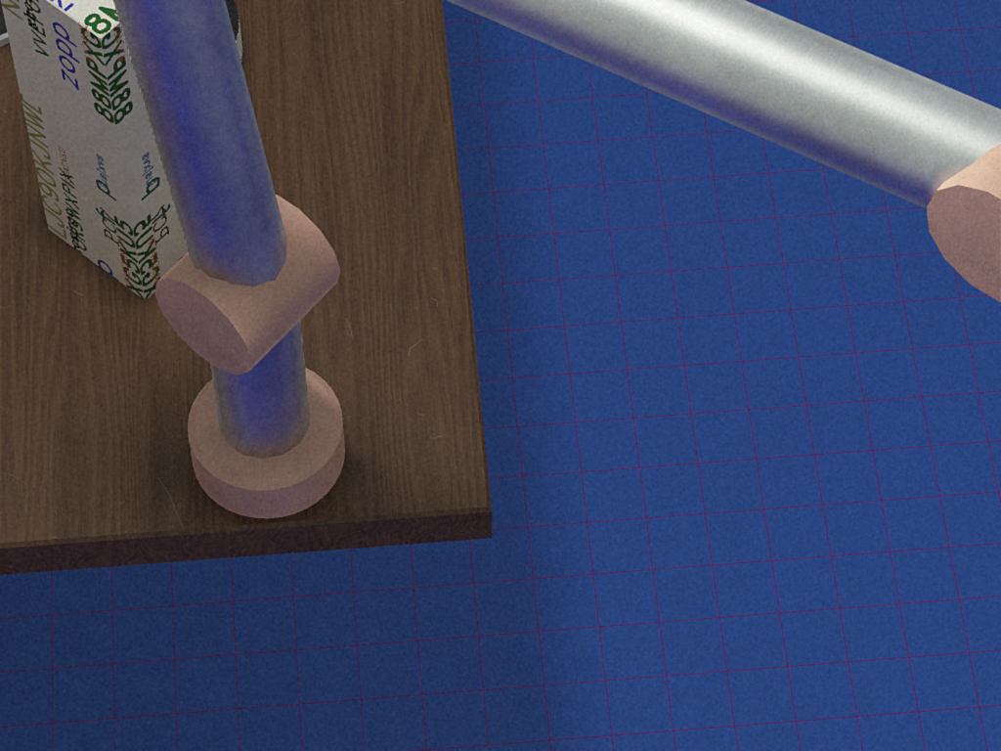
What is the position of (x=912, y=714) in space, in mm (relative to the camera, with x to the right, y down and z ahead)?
(293, 241, 2256)

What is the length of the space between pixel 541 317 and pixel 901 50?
0.39 meters

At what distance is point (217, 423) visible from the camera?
5.146 ft

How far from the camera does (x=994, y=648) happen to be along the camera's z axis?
228.4 cm

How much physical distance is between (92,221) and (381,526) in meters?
0.22

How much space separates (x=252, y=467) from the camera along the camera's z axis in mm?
1554

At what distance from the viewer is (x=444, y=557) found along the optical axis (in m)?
2.33

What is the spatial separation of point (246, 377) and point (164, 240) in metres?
0.16

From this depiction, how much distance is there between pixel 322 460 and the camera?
5.116ft

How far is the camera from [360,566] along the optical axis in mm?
2322

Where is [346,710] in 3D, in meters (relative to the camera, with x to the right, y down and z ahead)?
(-0.109, 0.238, 2.258)

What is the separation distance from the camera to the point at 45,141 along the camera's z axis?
62.90 inches

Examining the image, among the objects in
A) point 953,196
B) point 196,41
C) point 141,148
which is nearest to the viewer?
point 953,196

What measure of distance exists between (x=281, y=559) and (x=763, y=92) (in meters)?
1.21

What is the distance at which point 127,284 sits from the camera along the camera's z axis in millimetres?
1651

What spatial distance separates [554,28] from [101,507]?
492 millimetres

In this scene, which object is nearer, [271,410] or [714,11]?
[714,11]

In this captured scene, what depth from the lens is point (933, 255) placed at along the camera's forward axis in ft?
8.11

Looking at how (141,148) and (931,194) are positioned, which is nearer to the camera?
(931,194)

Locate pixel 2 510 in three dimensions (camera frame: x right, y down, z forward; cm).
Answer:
(-24.8, 6.7, 158.2)

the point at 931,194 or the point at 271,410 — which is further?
the point at 271,410

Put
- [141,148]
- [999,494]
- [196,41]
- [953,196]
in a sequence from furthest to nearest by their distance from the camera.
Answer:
[999,494]
[141,148]
[196,41]
[953,196]

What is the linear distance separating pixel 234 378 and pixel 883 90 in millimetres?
444
